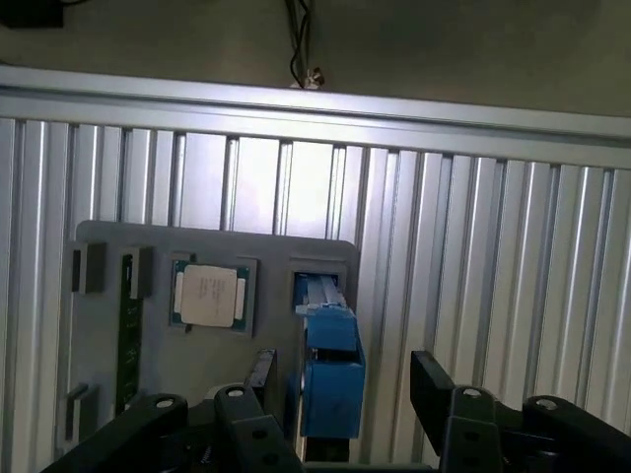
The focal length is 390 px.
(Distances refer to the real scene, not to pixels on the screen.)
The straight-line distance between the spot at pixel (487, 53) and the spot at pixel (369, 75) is 0.336 metres.
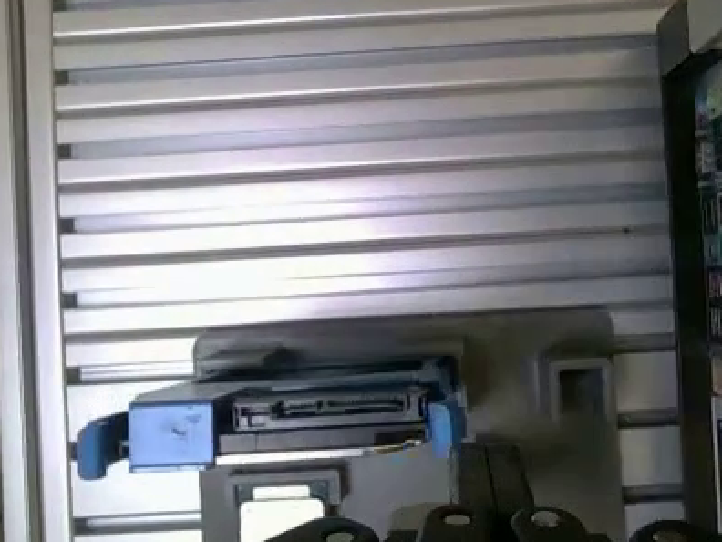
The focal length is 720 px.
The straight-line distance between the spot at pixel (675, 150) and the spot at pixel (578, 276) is 0.079 metres.
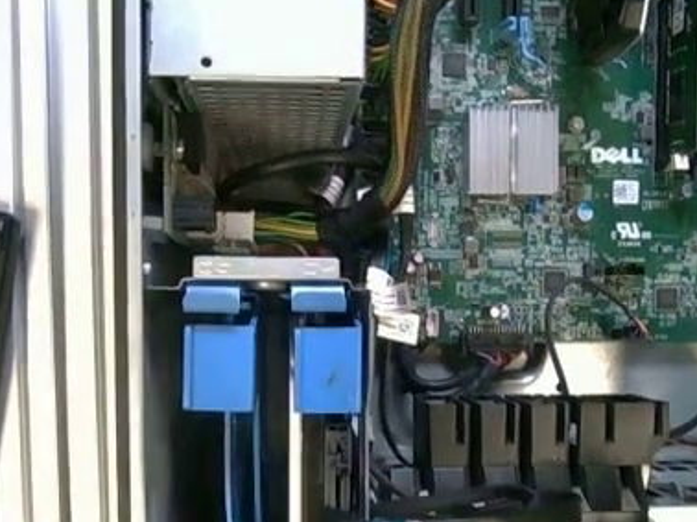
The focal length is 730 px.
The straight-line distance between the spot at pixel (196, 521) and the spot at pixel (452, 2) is 0.273 metres.
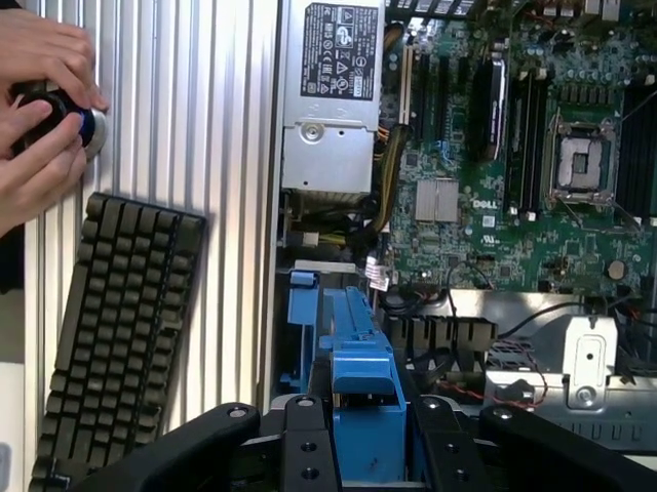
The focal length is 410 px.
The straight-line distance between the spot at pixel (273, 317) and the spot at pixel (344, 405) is 0.176 metres.
